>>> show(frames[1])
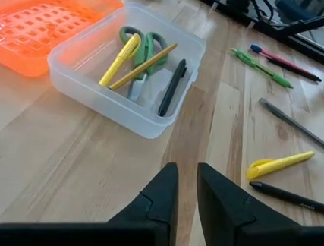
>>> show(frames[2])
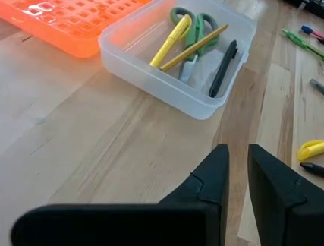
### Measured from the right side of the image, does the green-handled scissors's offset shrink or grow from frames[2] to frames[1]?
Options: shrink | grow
grow

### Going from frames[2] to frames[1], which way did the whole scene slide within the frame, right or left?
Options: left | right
left

